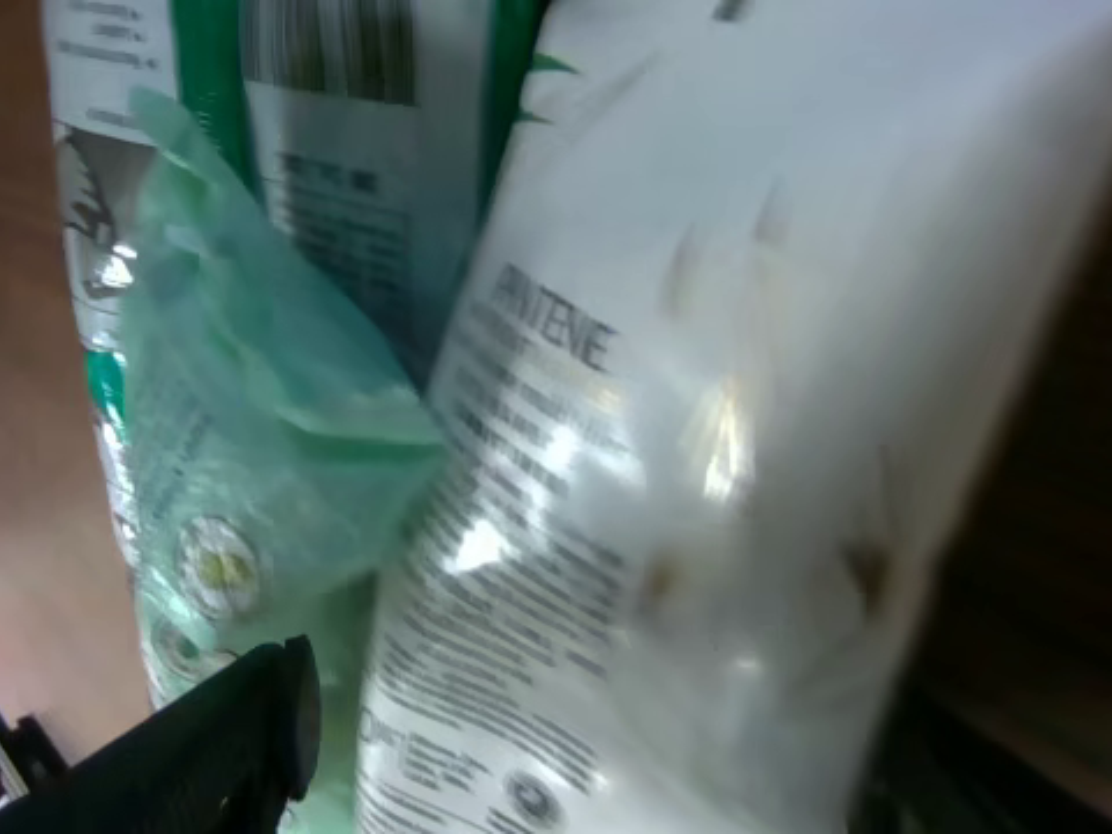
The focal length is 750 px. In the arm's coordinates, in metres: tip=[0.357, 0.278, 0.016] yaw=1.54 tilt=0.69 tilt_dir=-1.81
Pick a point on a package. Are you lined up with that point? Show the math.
Package: pixel (805, 184)
Going straight down, the gripper lands at: (561, 690)
Offset right in the image ≈ 0.028 m
Offset up in the image ≈ 0.061 m
Image right, in the arm's axes = (cos(yaw), sin(yaw)) = (cos(1.54), sin(1.54)) = (0.031, 1.000)
Image up, in the arm's axes = (-sin(yaw), cos(yaw)) = (-1.000, 0.031)
Move = offset right * image right + offset up * image up = 0.028 * (0.031, 1.000) + 0.061 * (-1.000, 0.031) = (-0.060, 0.030) m
New position = tip + move = (0.357, 0.278) + (-0.060, 0.030) = (0.297, 0.308) m
Length of the move = sqrt((-0.060)^2 + 0.030^2) = 0.067 m
Lined up (within 0.02 m)? 0.067 >= 0.02, so no
